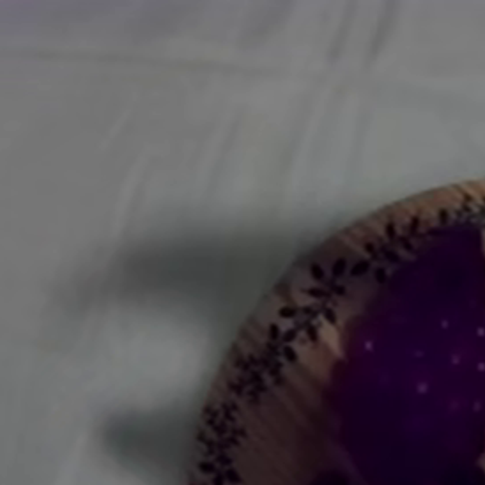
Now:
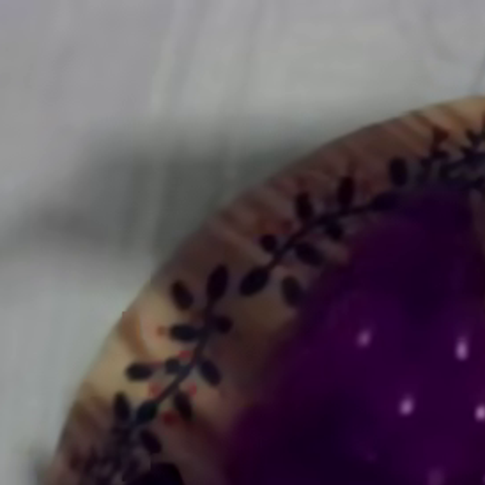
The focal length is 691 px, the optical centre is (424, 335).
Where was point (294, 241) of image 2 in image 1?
[384, 248]
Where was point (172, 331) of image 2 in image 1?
[310, 291]
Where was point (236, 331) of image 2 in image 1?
[347, 294]
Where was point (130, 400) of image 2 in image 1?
[279, 328]
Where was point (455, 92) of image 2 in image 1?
[479, 175]
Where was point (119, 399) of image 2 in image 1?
[273, 326]
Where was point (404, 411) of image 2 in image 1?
[443, 324]
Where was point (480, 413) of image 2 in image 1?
[479, 329]
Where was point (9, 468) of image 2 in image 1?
[184, 370]
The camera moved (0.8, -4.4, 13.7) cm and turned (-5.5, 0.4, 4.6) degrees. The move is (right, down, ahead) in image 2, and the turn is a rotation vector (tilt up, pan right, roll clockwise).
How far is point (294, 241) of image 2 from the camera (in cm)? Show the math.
Match in image 1: (384, 248)
Lens distortion: small
Corrected for the turn = (384, 248) rotated by (5.5, -0.4, -4.6) degrees = (369, 183)
Parallax in x = 369 − 294 = 75 px
Pixels from centre = 369 − 424 = -55 px
Depth = (focal length × move right − pixels from centre × move ahead) / parallax = (691 × 0.8 − (-55) × 13.7) / 75 = (552.8 − (-753.5)) / 75 = 1306.3 / 75 = 17.4 cm
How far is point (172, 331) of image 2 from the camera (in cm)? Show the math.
Match in image 1: (310, 291)
Lens distortion: too large to triangulate
Estimated depth ≈ 16.8 cm
